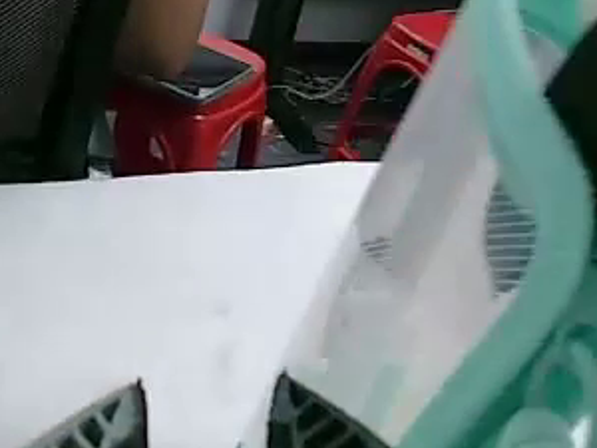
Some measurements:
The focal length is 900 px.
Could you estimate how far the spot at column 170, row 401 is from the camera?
382 mm

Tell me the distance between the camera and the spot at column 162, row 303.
429 mm

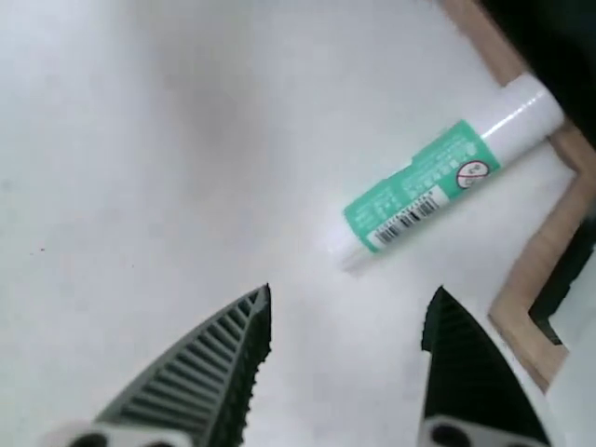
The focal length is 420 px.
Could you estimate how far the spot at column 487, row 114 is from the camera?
132 mm

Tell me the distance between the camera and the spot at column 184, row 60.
142 mm

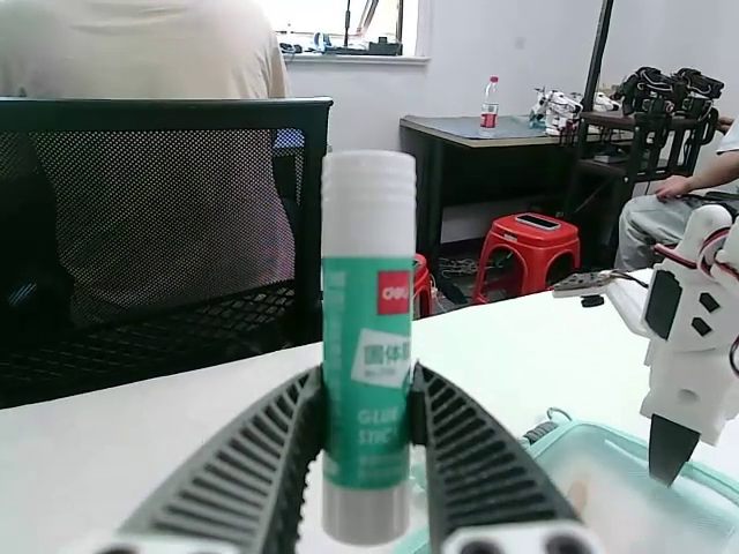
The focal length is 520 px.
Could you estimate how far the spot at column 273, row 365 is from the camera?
508 mm

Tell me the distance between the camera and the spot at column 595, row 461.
399 mm

